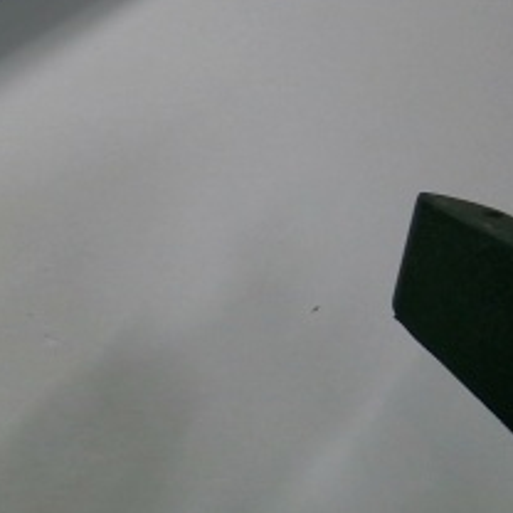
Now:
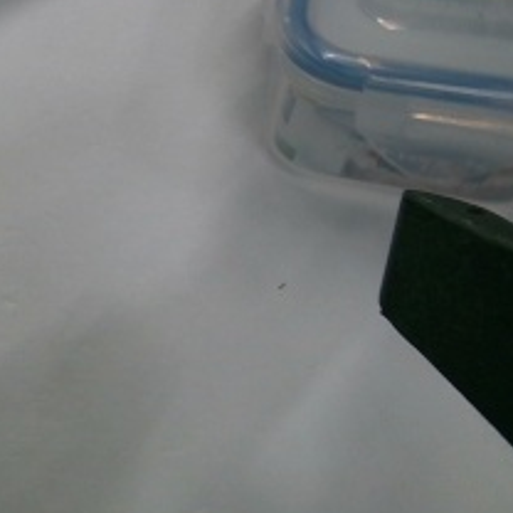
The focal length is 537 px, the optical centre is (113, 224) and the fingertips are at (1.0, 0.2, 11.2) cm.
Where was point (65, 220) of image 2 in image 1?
[100, 257]
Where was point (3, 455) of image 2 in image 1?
[51, 488]
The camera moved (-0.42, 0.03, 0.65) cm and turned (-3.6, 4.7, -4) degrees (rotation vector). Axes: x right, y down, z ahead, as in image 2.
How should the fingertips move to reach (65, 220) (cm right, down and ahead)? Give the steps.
In image 1: (100, 257)
Lens distortion: small, but the point shifts too little to triangulate reliably
Estimated depth ≈ 15.7 cm
Right of the camera = (x - centre x) · depth / focal length = (65 - 113) · 15.7 / 537 = -1.4 cm
Down from the camera = (y - centre y) · depth / focal length = (220 - 224) · 15.7 / 537 = -0.1 cm
Offset = (right, down, depth) - fingertips = (-1.4, -0.1, 15.7) - (1.0, 0.2, 11.2) = (-2.4, -0.3, 4.5) cm
Would the fingertips close on that exact spot? no
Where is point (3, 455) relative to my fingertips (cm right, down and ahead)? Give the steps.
In image 1: (51, 488)
Lens distortion: small
Without the rotation = (51, 488) rotated by (3.6, -4.7, 4) degrees = (-9, 444)
Disparity in x = -9 - 3 = -12 px
Pixels from centre = -9 - 113 = -122 px
Depth = (focal length · move right - pixels from centre · move ahead) / disparity = (537 · (-0.42) - (-122) · 0.65) / (-12) = (-225.54 - (-79.3)) / (-12) = -146.24 / (-12) = 12.2 cm
Right of the camera = (x - centre x) · depth / focal length = (3 - 113) · 12.2 / 537 = -2.5 cm
Down from the camera = (y - centre y) · depth / focal length = (455 - 224) · 12.2 / 537 = 5.2 cm
Offset = (right, down, depth) - fingertips = (-2.5, 5.2, 12.2) - (1.0, 0.2, 11.2) = (-3.5, 5.0, 1.0) cm
Would the fingertips close on that exact spot? no
